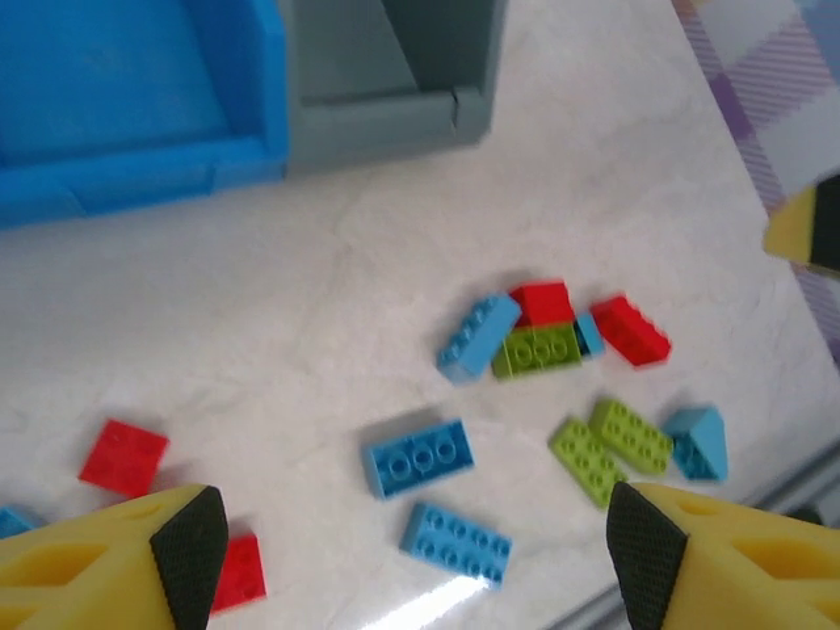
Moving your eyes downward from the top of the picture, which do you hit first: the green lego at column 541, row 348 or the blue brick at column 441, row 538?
the green lego
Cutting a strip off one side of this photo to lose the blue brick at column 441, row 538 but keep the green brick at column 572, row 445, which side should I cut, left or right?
left
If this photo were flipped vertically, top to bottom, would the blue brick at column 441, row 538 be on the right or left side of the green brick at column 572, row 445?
left
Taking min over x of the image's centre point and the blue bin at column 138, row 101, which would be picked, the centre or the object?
the object
